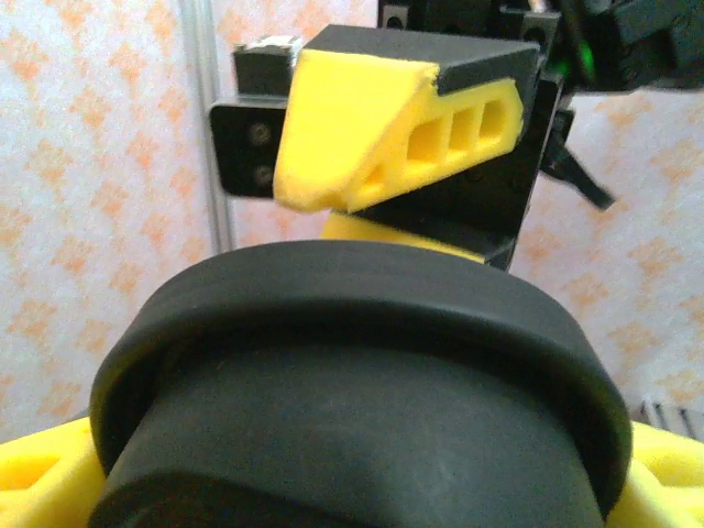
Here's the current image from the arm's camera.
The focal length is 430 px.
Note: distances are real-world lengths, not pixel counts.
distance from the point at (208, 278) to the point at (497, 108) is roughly 8.0 centimetres
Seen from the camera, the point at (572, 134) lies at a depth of 55.2 centimetres.
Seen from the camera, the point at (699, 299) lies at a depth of 55.7 centimetres.
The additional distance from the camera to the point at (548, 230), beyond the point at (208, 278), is 54.3 centimetres.
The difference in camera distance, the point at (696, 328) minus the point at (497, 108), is 46.6 centimetres.
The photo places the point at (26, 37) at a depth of 49.4 centimetres.
